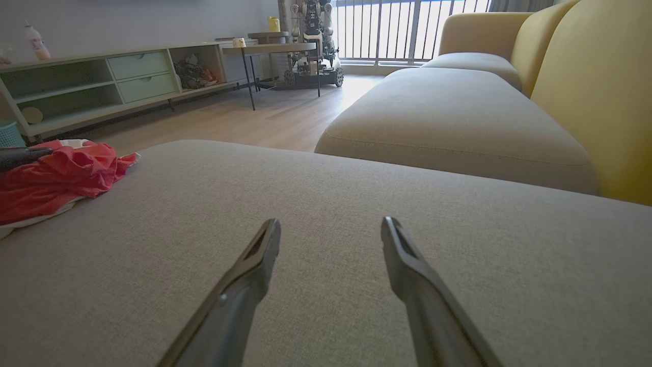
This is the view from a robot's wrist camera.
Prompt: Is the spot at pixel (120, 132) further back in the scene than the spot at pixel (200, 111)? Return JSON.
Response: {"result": false}

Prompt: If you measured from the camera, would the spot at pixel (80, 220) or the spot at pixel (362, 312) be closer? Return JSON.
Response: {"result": "spot at pixel (362, 312)"}

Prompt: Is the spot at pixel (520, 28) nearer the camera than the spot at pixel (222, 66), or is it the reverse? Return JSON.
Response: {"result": "spot at pixel (520, 28)"}

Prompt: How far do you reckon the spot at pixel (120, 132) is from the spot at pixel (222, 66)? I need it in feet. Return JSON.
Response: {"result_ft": 3.1}

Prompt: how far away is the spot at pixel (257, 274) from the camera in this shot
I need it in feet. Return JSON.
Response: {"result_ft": 0.3}

